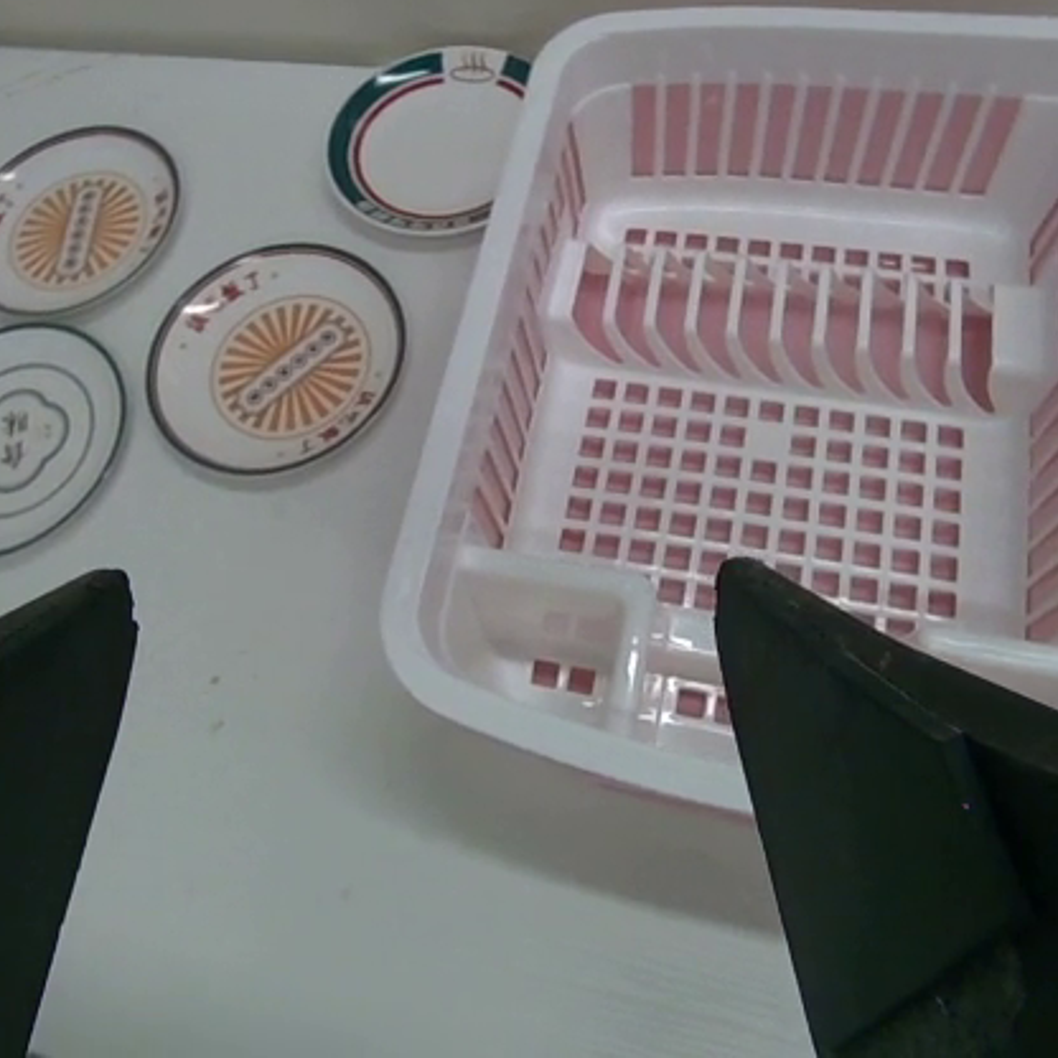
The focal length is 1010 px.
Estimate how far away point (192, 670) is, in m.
0.597
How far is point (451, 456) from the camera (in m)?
0.463
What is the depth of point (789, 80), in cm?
57.3
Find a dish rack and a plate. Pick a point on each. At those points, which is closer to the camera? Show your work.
Dish rack: pixel (817, 309), depth ~ 56.3 cm
Plate: pixel (275, 359), depth ~ 68.0 cm
Compare the depths: 56.3 < 68.0
Closer to the camera: dish rack
